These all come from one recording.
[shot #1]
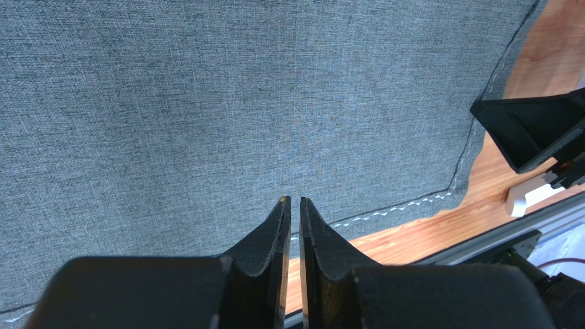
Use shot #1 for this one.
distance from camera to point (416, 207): 33 centimetres
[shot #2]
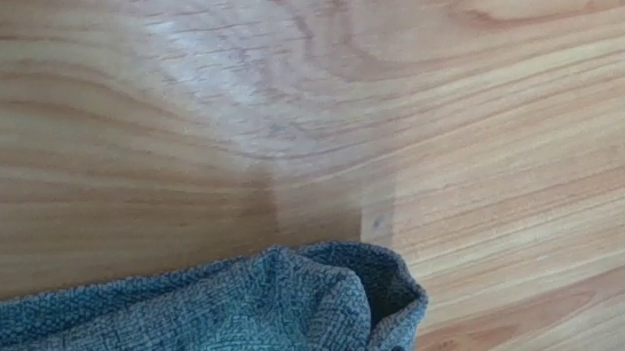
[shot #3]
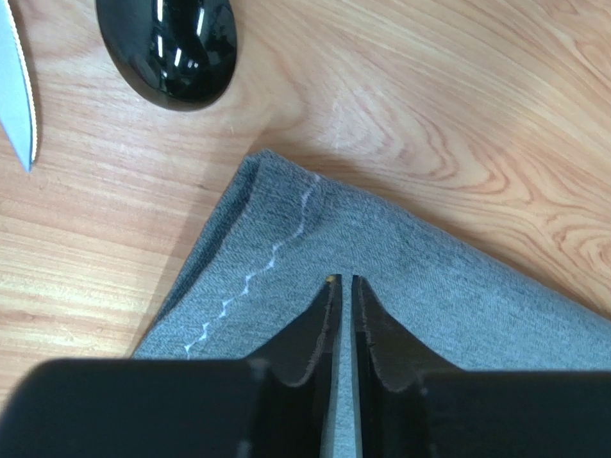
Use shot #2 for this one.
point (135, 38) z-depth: 13 centimetres
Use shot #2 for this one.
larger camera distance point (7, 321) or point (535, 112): point (535, 112)
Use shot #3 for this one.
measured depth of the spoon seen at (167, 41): 13 centimetres
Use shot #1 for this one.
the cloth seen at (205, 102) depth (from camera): 18 centimetres
